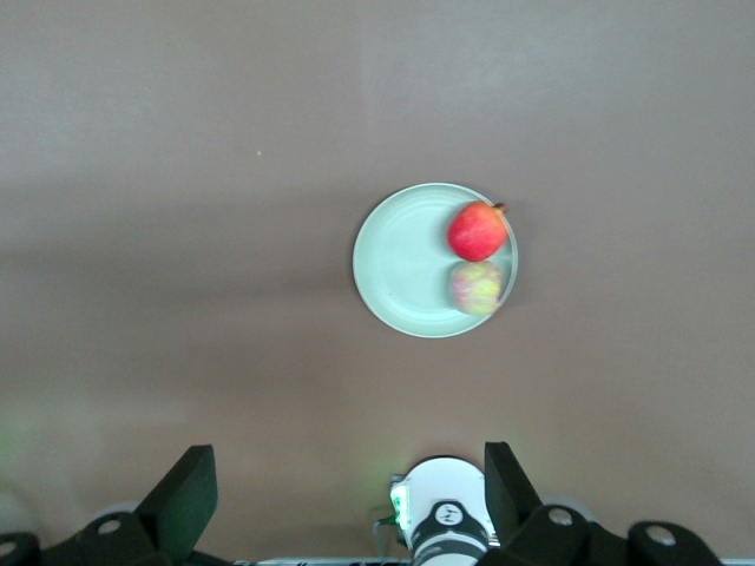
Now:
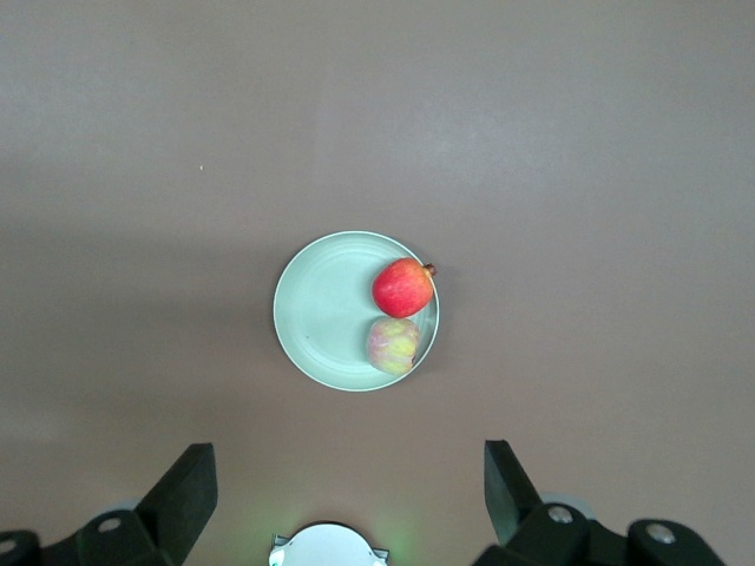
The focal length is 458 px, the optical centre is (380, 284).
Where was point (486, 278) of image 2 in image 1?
[558, 205]
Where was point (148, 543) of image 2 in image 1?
on the gripper
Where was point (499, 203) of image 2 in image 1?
[561, 125]
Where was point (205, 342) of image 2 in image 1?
[297, 315]
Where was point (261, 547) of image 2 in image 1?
[381, 485]
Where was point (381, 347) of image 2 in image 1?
[465, 292]
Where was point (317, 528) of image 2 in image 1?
[430, 463]
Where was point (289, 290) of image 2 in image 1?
[366, 253]
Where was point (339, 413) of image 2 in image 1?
[432, 358]
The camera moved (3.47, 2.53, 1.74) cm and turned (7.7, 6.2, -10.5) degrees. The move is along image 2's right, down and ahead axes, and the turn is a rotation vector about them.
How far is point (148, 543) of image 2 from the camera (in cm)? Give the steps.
Same point in image 1: it moves with the camera, so can't triangulate
Estimated depth ≈ 9.6 cm
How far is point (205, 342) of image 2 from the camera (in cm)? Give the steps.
Same point in image 1: (297, 315)
Lens distortion: small
Corrected for the turn = (297, 315) rotated by (-7.7, -6.2, 10.5) degrees = (233, 358)
Disparity in x = 233 - 205 = 28 px
Pixels from centre = 233 - 380 = -147 px
Depth = (focal length · move right - pixels from centre · move ahead) / disparity = (458 · 3.47 - (-147) · 1.74) / 28 = (1589.26 - (-255.78)) / 28 = 1845.04 / 28 = 65.9 cm
